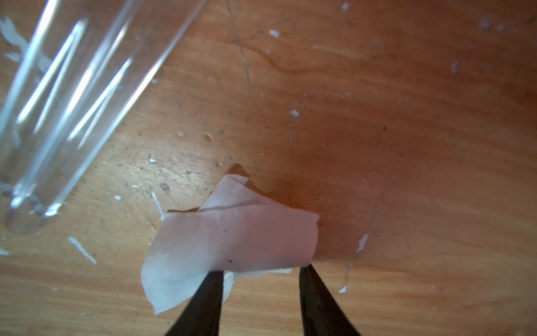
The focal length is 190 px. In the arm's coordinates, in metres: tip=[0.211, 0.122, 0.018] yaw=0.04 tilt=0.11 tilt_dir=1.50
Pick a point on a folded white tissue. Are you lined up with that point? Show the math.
Folded white tissue: pixel (232, 238)
Spot straight below the gripper: (263, 256)
Error right in the picture ~ -0.014 m
Error up in the picture ~ 0.022 m
Picture right, in the arm's axes = (cos(yaw), sin(yaw)) = (cos(0.04), sin(0.04)) = (0.999, 0.040)
Picture up, in the arm's axes = (-sin(yaw), cos(yaw)) = (-0.040, 0.999)
Move = error right * picture right + error up * picture up = -0.014 * (0.999, 0.040) + 0.022 * (-0.040, 0.999) = (-0.015, 0.021) m
New position = tip + move = (0.211, 0.122) + (-0.015, 0.021) = (0.196, 0.143) m
Length of the move = sqrt((-0.015)**2 + 0.021**2) = 0.026 m
Lined up (within 0.02 m)? 0.026 >= 0.02, so no
